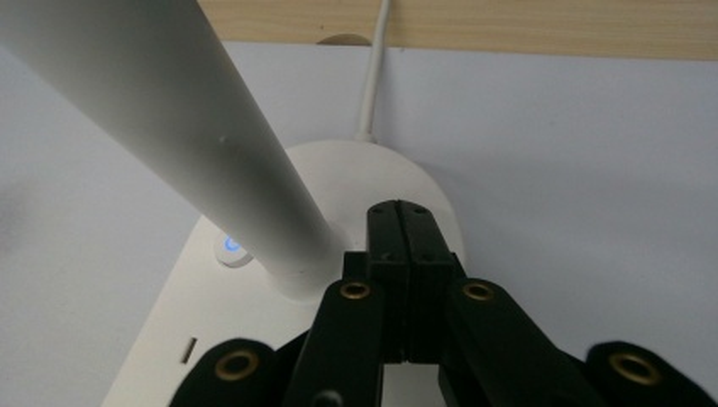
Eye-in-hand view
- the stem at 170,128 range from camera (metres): 0.054
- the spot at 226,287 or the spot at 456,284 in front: spot at 456,284
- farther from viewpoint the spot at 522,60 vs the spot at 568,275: spot at 522,60
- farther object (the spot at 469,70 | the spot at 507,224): spot at 469,70
